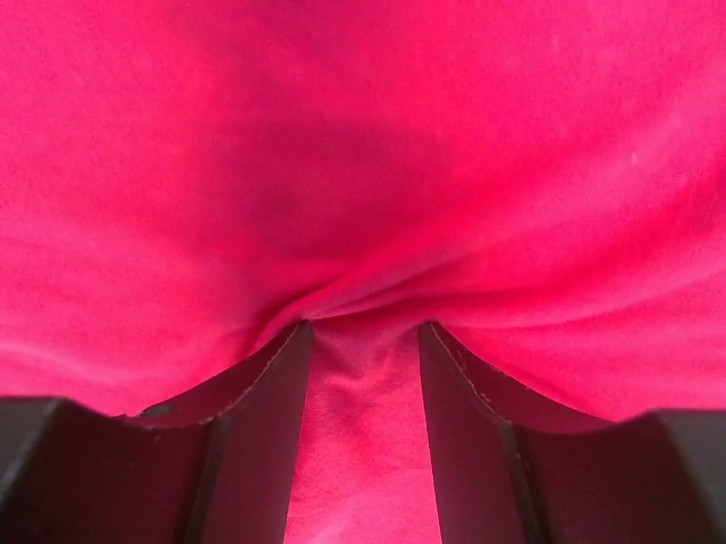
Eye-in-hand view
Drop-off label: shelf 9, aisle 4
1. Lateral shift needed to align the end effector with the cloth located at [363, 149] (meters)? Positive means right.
-0.002
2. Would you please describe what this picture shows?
Two dark gripper fingers are reaching down to a bright pinkish-red cloth with soft folds and creases.
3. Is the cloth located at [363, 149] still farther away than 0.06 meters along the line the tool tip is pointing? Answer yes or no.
No
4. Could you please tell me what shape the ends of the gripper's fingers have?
Tapered, narrowing towards the tips
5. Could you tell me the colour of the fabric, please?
The fabric is a bright pinkish red.
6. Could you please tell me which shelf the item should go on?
The item should go on shelf 9.
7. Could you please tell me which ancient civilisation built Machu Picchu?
The Inca civilisation
